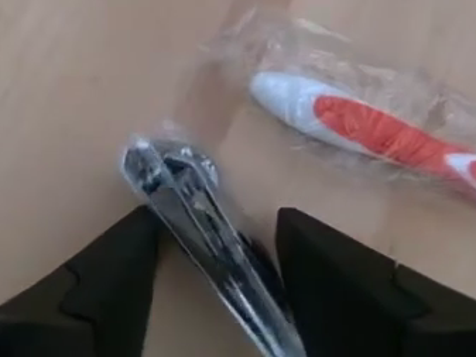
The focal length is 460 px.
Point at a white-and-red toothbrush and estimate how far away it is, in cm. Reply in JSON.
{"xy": [427, 148], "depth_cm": 10.1}
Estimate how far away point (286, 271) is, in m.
0.097
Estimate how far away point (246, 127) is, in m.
0.099
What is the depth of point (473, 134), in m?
0.104
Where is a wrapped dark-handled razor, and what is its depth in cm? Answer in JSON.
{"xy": [194, 212], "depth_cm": 9.0}
